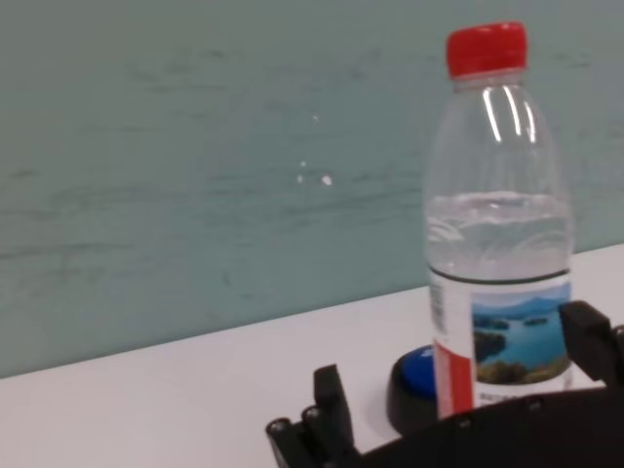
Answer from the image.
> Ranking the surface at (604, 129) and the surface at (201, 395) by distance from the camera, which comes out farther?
The surface at (604, 129) is further.
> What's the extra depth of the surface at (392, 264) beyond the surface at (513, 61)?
13.9 inches behind.
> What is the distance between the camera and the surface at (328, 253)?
Its depth is about 22.1 inches.
